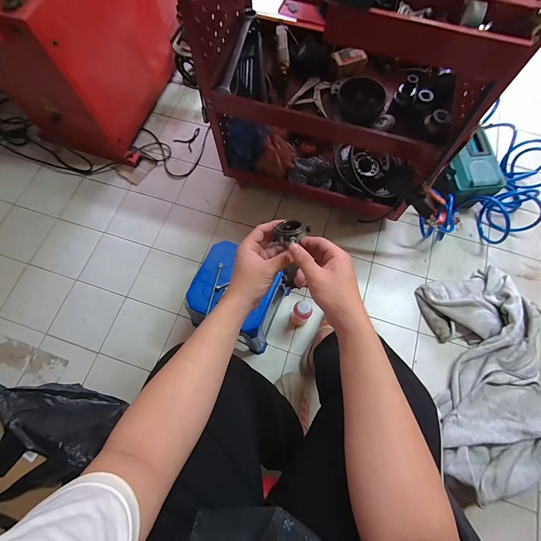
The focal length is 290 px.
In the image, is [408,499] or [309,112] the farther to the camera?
[309,112]

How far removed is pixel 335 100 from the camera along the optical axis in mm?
836

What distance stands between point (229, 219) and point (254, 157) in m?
0.250

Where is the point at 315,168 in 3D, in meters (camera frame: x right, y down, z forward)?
(0.169, -0.387, 1.078)

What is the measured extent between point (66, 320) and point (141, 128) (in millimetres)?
901

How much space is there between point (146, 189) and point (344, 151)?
0.817 metres

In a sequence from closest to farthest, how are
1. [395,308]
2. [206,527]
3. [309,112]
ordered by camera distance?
[206,527] < [309,112] < [395,308]

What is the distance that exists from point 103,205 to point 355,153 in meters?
1.022

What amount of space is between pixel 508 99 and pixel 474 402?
1.408 metres

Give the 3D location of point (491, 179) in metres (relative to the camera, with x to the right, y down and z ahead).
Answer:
(0.764, -0.313, 0.984)

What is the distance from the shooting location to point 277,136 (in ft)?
3.536

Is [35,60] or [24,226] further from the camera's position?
[24,226]

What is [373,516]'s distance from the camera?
301 mm

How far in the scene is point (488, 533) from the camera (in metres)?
0.831

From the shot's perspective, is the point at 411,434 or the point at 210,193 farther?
the point at 210,193

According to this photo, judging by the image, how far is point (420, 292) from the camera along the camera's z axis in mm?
1015

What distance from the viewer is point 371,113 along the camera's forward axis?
0.801m

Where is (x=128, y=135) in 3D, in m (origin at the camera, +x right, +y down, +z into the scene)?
(-0.632, -0.598, 1.265)

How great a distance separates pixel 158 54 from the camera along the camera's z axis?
54.00 inches

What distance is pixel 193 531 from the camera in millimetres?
320

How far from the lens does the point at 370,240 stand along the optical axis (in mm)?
1102

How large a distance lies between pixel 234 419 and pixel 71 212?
1.144 meters

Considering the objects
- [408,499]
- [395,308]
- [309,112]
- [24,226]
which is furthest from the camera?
[24,226]
